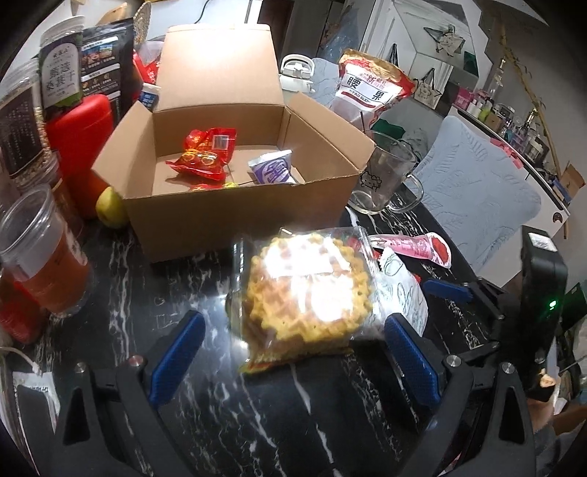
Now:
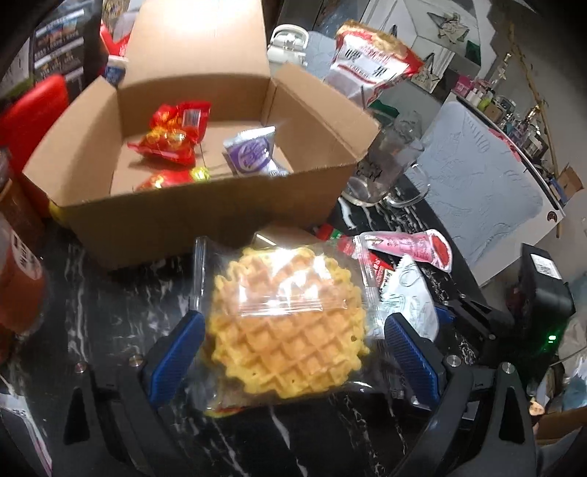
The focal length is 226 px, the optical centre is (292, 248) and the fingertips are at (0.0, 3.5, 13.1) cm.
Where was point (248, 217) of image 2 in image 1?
[272, 219]
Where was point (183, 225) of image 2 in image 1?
[222, 224]
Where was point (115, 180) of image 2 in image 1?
[154, 191]
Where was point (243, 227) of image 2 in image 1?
[269, 226]
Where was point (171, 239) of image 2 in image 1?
[212, 235]
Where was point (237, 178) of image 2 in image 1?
[263, 185]
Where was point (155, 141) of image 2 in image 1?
[190, 159]
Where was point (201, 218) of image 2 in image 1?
[236, 218]
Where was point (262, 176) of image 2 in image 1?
[286, 184]
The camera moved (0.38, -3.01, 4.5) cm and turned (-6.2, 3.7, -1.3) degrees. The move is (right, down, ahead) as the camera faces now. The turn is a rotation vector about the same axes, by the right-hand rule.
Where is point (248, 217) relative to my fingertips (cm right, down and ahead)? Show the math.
Same point in image 1: (272, 219)
Lens distortion: small
Corrected for the turn = (272, 219) rotated by (6.2, -3.7, 1.3) degrees = (258, 193)
Parallax in y = 193 - 217 = -24 px
Pixels from centre = 193 - 248 = -55 px
Depth = (focal length · move down - pixels from centre · move ahead) / parallax = (226 · (-3.01) - (-55) · 4.5) / (-24) = (-680.26 - (-247.5)) / (-24) = -432.76 / (-24) = 18.0 cm
Right of the camera = (x - centre x) · depth / focal length = (248 - 292) · 18.0 / 226 = -3.5 cm
Down from the camera = (y - centre y) · depth / focal length = (217 - 248) · 18.0 / 226 = -2.5 cm
Offset = (right, down, depth) - fingertips = (-3.5, -2.5, 18.0) - (0.0, 3.5, 13.1) = (-3.5, -6.0, 4.9) cm
Would closing now pinch that exact spot? no
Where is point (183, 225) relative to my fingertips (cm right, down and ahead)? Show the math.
Same point in image 1: (222, 224)
Lens distortion: small
Corrected for the turn = (222, 224) rotated by (6.2, -3.7, 1.3) degrees = (205, 196)
Parallax in y = 196 - 225 = -29 px
Pixels from centre = 196 - 248 = -52 px
Depth = (focal length · move down - pixels from centre · move ahead) / parallax = (226 · (-3.01) - (-52) · 4.5) / (-29) = (-680.26 - (-234)) / (-29) = -446.26 / (-29) = 15.4 cm
Right of the camera ≈ -8.1 cm
Down from the camera ≈ -1.7 cm
Offset = (right, down, depth) - fingertips = (-8.1, -1.7, 15.4) - (0.0, 3.5, 13.1) = (-8.1, -5.2, 2.3) cm
Would closing now pinch that exact spot? no
